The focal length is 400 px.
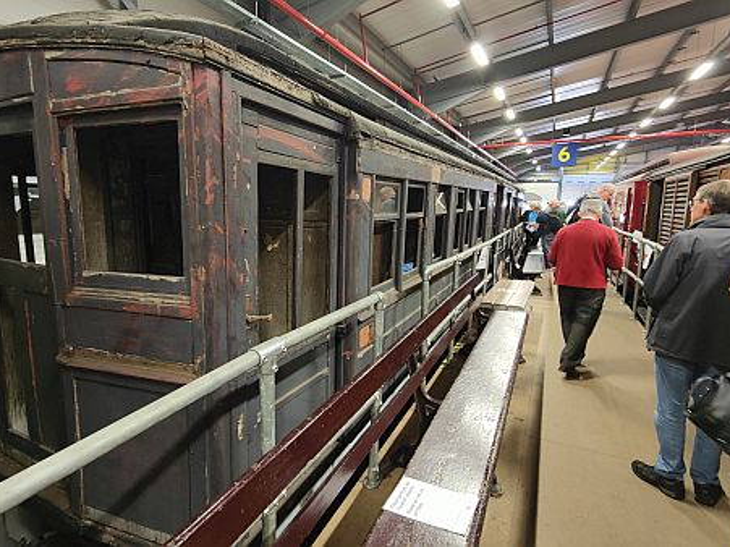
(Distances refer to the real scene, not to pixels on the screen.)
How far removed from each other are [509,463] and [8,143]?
4.10m

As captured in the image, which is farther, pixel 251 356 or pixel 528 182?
pixel 528 182

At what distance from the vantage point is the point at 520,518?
2.79 meters

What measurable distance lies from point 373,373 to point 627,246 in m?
7.47

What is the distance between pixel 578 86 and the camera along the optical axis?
38.2ft

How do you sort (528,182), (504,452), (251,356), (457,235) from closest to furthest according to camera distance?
(251,356) < (504,452) < (457,235) < (528,182)

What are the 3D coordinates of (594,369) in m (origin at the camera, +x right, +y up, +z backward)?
(2.47, -1.05, -4.71)

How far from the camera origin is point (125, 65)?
1514 mm

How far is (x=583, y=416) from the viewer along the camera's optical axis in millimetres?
3716

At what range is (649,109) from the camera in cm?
1527

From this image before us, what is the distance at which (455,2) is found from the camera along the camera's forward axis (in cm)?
506

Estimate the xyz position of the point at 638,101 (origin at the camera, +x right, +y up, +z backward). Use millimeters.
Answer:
(9337, 5967, -15068)

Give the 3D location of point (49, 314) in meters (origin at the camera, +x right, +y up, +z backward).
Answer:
(-1.60, -0.21, -1.88)

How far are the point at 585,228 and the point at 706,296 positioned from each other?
188cm

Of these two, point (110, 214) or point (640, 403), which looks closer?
point (110, 214)

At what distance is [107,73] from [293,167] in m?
0.90

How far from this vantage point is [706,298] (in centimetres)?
236

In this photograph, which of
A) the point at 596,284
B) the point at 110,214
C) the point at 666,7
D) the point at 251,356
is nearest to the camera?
the point at 251,356

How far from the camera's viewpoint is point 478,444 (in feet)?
6.99

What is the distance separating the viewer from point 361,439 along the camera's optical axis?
2378mm

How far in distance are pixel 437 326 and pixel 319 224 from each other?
158 centimetres

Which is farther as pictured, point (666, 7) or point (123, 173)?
point (666, 7)

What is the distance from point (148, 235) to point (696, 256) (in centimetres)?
316
